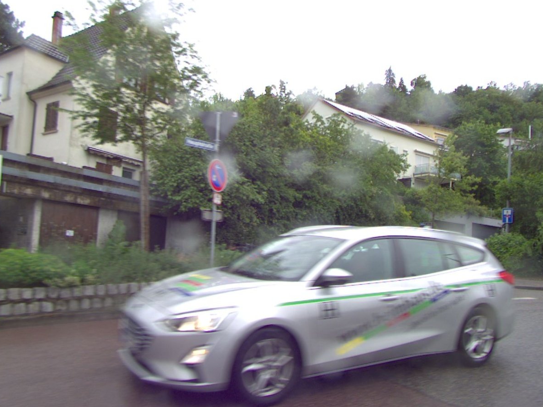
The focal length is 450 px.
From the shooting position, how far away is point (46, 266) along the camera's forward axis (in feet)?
20.2

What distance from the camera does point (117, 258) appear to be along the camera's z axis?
7.00 meters

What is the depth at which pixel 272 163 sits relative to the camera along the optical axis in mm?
22429

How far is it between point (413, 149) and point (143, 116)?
47708 mm

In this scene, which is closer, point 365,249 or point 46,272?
point 365,249

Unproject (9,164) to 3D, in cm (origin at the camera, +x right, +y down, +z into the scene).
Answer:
(-922, -134, 1525)

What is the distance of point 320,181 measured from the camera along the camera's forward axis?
95.1 feet

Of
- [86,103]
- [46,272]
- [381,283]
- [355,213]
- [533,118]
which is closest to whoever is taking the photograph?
[381,283]

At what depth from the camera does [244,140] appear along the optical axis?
21000 mm

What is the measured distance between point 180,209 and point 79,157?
5.32 meters

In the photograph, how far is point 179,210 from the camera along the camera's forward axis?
22366 mm

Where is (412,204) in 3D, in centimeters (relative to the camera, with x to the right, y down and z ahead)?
(1192, 11, 3944)

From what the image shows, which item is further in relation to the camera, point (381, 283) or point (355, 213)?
point (355, 213)

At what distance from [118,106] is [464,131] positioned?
53.4 meters

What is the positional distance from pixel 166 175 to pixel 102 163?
441cm

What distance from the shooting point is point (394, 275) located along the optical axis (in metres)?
4.67

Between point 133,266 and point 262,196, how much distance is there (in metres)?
16.3

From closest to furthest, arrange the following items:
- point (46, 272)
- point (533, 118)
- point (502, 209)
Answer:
point (46, 272) → point (502, 209) → point (533, 118)

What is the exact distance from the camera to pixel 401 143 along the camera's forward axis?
5124cm

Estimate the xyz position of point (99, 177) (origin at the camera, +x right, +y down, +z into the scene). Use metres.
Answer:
(-7.25, -1.05, 18.51)

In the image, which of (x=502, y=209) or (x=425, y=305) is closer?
(x=425, y=305)

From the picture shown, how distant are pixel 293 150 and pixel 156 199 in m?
10.1

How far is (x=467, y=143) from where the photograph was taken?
180 ft
